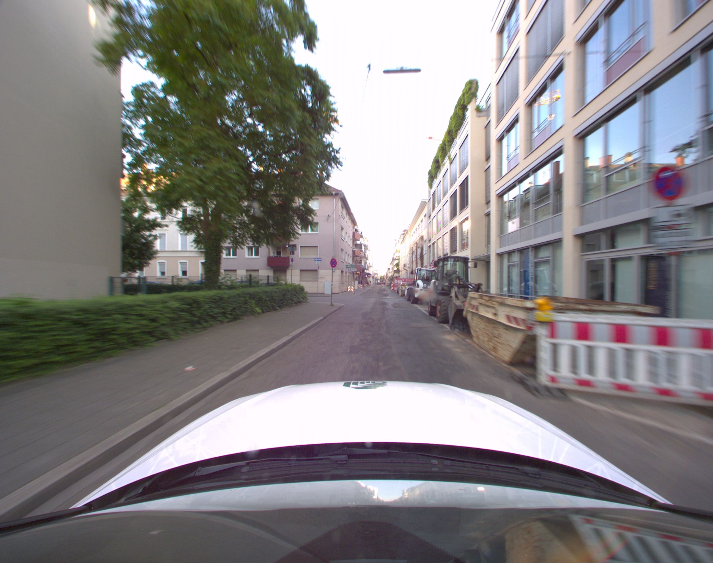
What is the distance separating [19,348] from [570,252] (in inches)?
533

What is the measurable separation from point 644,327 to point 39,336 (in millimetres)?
8428

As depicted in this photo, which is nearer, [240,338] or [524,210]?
[240,338]

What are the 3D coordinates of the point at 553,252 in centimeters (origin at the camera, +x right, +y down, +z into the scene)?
(764, -109, 1061)

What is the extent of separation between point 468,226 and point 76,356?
2099cm

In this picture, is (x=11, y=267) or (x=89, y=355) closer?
(x=89, y=355)

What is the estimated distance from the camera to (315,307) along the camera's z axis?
13.9 metres

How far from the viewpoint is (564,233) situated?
9.61m

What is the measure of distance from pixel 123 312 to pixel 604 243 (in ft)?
44.6

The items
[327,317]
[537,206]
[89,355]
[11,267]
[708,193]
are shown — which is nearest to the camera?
[89,355]

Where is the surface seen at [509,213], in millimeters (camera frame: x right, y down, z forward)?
(8074, -3585, 14509)

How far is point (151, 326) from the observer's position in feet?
19.3

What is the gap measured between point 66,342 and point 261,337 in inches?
131

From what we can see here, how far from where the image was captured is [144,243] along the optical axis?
58.6 feet

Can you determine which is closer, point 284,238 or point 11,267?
point 11,267

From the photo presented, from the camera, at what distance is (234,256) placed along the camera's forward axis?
105ft

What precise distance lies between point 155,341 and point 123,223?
9.85 meters

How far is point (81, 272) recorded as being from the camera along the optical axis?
9.22m

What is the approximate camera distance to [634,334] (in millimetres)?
3414

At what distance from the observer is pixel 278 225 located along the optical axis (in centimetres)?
1426

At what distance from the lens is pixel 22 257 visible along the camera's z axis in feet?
23.1

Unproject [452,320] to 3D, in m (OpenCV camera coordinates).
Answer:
(2.85, 1.26, 8.40)

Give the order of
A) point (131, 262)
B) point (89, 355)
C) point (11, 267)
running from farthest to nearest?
point (131, 262) > point (11, 267) > point (89, 355)
